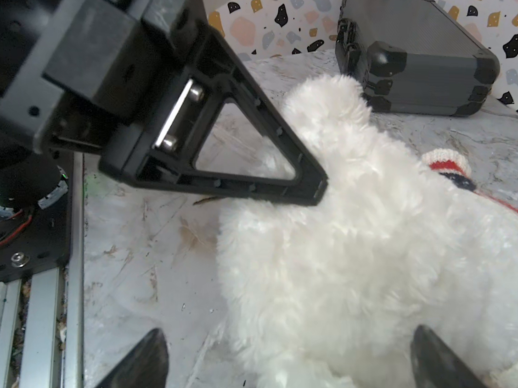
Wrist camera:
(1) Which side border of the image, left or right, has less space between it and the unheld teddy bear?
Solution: right
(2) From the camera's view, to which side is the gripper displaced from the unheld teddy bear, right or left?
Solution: left
